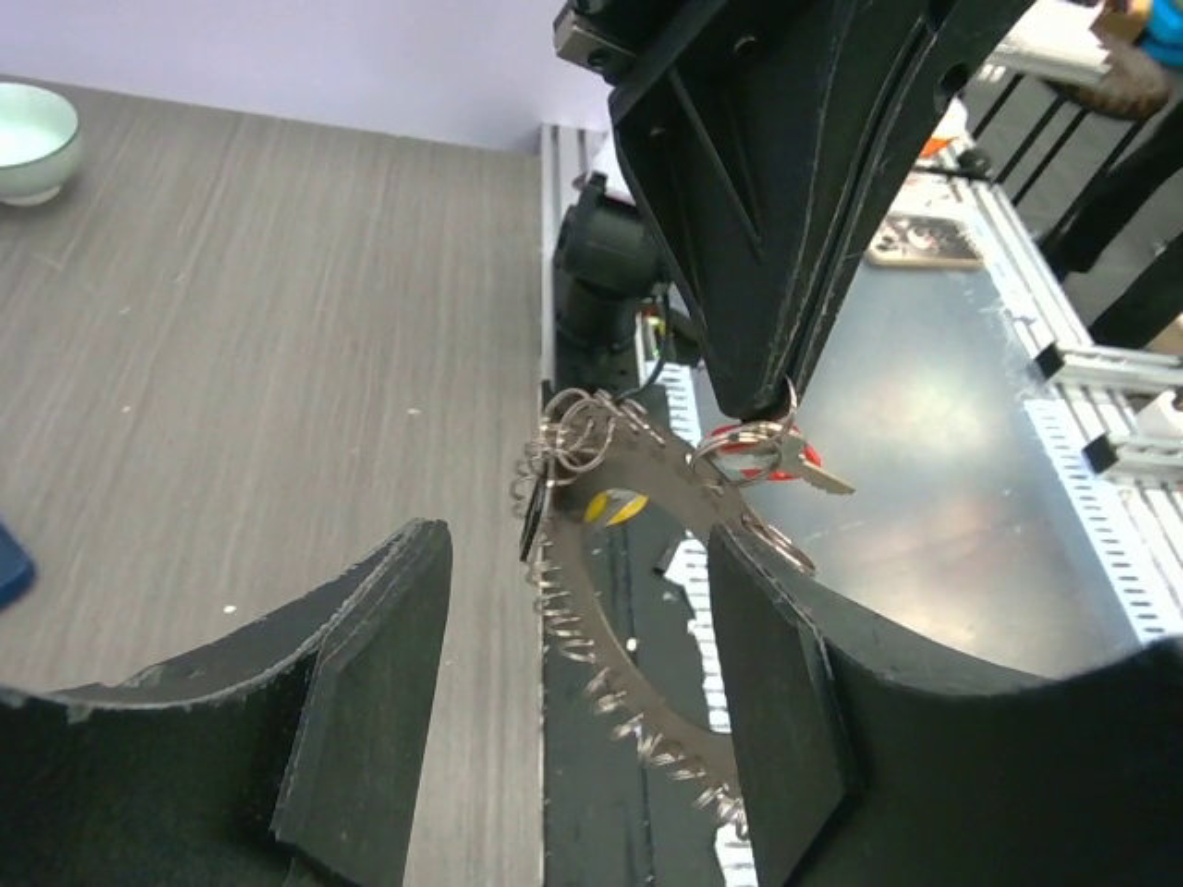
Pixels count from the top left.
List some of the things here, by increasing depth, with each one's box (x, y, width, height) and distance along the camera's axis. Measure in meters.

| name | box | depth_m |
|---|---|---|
| dark blue object | [0, 523, 35, 85] | 0.409 |
| white bowl | [0, 83, 81, 124] | 0.578 |
| stool | [996, 33, 174, 172] | 1.463 |

